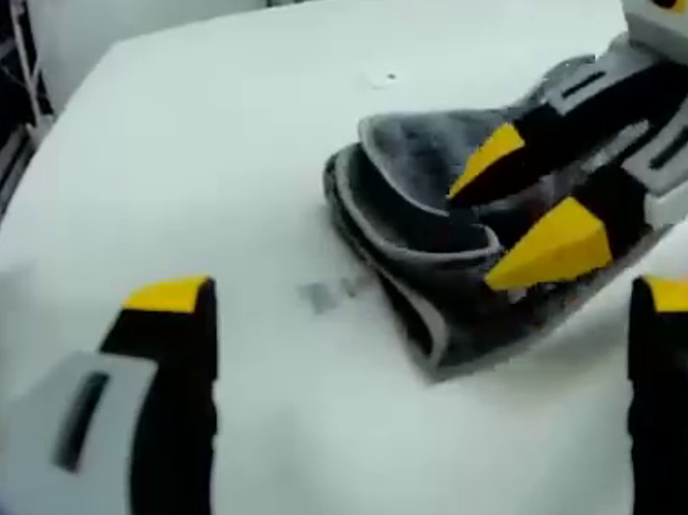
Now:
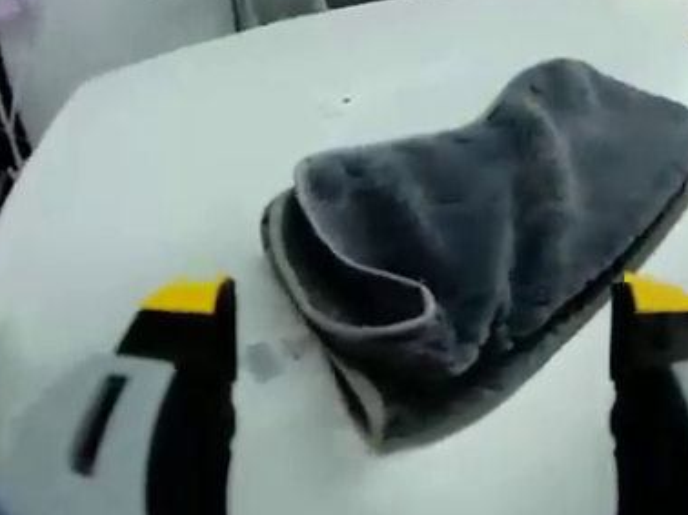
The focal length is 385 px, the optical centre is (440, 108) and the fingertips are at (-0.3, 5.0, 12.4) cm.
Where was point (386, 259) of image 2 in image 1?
[447, 205]
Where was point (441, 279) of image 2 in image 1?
[500, 224]
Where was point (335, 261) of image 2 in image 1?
[404, 202]
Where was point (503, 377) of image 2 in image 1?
[542, 316]
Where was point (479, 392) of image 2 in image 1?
[523, 328]
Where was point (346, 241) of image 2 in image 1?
[411, 188]
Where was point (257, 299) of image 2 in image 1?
[314, 244]
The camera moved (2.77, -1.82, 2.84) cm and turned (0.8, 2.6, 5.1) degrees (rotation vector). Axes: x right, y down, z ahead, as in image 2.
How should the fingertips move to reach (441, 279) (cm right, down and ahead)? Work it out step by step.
Match in image 1: (500, 224)
Lens distortion: too large to triangulate
Estimated depth ≈ 17.0 cm
Right of the camera ≈ 0.0 cm
Down from the camera ≈ 8.1 cm
From the fingertips = (right, down, depth) - fingertips = (0.0, 8.1, 17.0) - (-0.3, 5.0, 12.4) = (0.3, 3.1, 4.6) cm
Between the fingers? no
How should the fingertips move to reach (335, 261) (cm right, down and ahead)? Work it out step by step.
Match in image 1: (404, 202)
Lens distortion: too large to triangulate
Estimated depth ≈ 17.1 cm
Right of the camera ≈ -5.1 cm
Down from the camera ≈ 7.4 cm
From the fingertips = (right, down, depth) - fingertips = (-5.1, 7.4, 17.1) - (-0.3, 5.0, 12.4) = (-4.8, 2.4, 4.7) cm
Between the fingers? no
